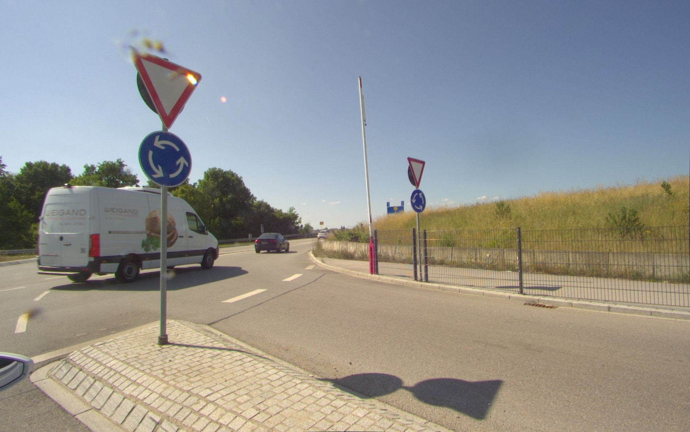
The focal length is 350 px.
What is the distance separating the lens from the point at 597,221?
1545 centimetres

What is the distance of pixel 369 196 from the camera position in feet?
35.5

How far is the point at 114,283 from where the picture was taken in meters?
9.73

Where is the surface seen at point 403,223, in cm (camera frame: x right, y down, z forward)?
(409, 8, 2503)

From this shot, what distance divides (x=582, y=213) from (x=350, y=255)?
11.4 metres

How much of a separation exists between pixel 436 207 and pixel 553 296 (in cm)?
1798

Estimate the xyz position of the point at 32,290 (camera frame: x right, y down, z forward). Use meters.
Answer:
(-7.83, 1.63, 8.84)

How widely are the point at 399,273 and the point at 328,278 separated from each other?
90.8 inches

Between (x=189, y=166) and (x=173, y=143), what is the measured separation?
294mm

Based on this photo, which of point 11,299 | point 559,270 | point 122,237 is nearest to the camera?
point 11,299

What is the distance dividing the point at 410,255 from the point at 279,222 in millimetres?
54004

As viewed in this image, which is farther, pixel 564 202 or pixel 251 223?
pixel 251 223

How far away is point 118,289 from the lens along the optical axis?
883cm

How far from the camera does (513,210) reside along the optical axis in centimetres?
2107

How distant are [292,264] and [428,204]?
25.3ft

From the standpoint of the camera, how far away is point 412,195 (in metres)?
8.86

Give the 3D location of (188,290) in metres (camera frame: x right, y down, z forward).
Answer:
(-3.76, 1.56, 8.48)

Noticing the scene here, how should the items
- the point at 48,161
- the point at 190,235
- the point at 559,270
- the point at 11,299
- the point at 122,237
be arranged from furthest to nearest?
the point at 48,161, the point at 190,235, the point at 559,270, the point at 122,237, the point at 11,299

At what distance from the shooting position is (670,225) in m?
13.4

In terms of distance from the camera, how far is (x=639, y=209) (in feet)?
48.7

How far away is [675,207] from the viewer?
14872mm

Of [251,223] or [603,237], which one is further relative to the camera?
[251,223]

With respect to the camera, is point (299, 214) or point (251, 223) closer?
point (251, 223)
